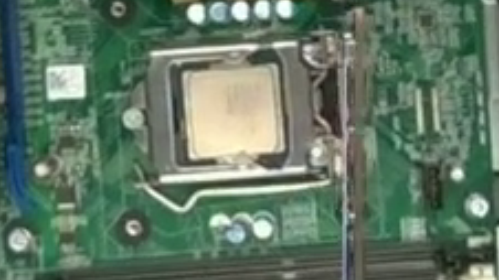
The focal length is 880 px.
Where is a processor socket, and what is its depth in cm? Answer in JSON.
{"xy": [230, 109], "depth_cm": 29.6}
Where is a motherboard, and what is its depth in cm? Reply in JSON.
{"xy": [65, 23], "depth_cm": 30.1}
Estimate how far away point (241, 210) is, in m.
0.302
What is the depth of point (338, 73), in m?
0.299
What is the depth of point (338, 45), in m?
0.297
